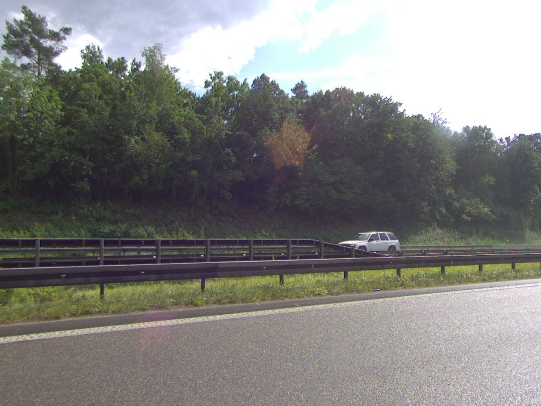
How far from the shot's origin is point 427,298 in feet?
28.0

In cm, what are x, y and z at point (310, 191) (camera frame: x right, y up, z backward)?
(421, 115, -4491)

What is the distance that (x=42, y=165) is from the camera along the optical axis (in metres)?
29.6

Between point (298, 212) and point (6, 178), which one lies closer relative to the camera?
point (6, 178)

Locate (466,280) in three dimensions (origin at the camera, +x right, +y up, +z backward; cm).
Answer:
(529, -202, -1142)

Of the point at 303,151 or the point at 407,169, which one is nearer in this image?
the point at 303,151

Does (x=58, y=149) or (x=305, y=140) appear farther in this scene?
(x=305, y=140)

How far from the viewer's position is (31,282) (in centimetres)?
617

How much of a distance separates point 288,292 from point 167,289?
2.52 meters

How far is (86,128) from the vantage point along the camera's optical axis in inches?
1292

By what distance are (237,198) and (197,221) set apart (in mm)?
8513

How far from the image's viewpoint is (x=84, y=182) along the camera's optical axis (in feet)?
103

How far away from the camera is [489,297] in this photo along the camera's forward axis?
8.89 meters

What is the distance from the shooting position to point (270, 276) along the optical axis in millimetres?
10218

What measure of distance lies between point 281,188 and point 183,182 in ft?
36.3

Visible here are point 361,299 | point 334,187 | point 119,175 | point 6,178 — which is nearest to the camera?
point 361,299

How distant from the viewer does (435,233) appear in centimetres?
5322

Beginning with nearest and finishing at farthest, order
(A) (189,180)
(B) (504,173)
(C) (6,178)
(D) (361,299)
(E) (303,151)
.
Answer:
(D) (361,299), (C) (6,178), (A) (189,180), (E) (303,151), (B) (504,173)

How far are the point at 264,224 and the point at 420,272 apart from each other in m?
29.7

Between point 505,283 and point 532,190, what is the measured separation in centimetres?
7075

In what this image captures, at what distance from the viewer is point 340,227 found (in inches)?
1789

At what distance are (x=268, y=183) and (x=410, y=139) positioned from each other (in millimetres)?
21069

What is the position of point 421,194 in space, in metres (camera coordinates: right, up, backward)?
(19.84, 0.96, -55.84)
